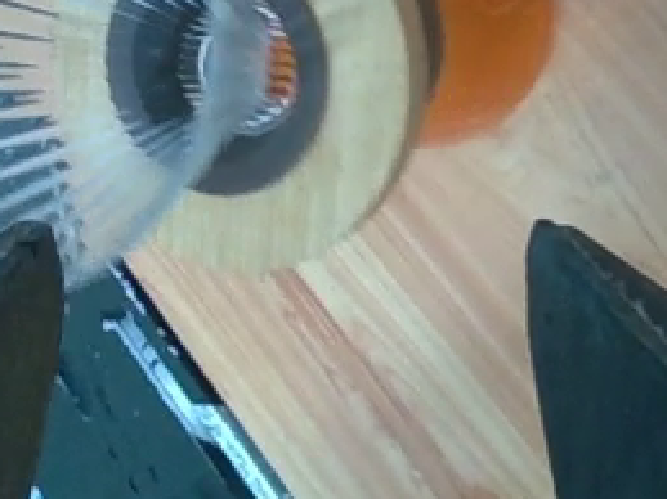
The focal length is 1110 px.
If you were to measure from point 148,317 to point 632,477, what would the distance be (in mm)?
388

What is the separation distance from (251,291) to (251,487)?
0.09m

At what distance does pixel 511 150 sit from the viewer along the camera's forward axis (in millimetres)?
381

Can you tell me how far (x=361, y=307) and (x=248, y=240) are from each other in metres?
0.17

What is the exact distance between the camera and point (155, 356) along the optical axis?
482 mm

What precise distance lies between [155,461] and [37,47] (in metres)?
0.29

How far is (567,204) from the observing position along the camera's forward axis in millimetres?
377

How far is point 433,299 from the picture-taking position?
412 mm

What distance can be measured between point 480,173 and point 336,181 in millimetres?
147

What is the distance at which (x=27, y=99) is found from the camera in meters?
0.24

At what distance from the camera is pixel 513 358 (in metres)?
0.40

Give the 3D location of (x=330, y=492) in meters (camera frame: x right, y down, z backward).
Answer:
(-0.002, 0.097, -0.460)

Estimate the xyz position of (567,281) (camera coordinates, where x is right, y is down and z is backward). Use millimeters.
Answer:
(26, 3, -126)

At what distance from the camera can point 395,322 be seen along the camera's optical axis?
1.384ft

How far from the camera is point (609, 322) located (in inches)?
4.34

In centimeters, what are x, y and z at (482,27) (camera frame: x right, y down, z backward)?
(4.7, -7.0, -34.4)

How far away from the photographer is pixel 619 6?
35.0 centimetres
